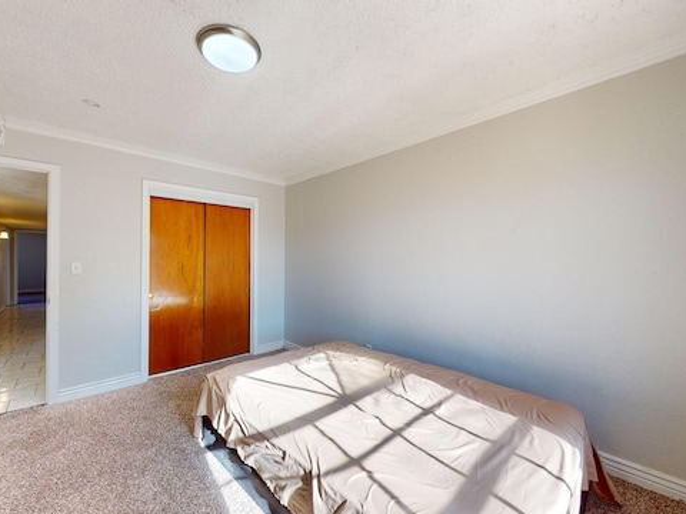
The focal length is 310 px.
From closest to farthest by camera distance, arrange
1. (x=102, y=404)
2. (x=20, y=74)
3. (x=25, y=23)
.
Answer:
1. (x=25, y=23)
2. (x=20, y=74)
3. (x=102, y=404)

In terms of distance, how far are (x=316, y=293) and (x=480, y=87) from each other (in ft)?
8.75

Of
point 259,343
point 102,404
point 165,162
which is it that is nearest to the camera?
point 102,404

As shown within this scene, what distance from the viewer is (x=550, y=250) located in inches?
83.8

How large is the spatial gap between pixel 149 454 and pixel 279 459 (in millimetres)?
1180

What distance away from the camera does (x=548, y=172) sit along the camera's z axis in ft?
7.00

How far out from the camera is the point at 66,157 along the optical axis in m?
2.61

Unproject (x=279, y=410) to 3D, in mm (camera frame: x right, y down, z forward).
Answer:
(-348, 815, 1628)

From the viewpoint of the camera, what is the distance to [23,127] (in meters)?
2.40

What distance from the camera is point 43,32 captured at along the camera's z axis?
1.46 meters

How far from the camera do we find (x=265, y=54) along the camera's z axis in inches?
66.7

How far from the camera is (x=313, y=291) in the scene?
3899mm

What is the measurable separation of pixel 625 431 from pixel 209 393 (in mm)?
2510

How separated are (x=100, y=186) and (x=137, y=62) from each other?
5.31ft

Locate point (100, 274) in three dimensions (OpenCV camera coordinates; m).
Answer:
(-2.32, 0.17, 2.81)

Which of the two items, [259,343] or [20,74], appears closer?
[20,74]

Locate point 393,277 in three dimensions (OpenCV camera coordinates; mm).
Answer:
(472, 199, 3039)

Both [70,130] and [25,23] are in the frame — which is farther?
[70,130]

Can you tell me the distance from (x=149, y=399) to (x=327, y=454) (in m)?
2.24

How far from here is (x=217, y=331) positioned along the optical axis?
3785 millimetres

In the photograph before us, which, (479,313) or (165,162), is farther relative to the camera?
(165,162)

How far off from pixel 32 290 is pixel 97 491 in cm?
1181

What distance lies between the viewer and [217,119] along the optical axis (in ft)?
7.99
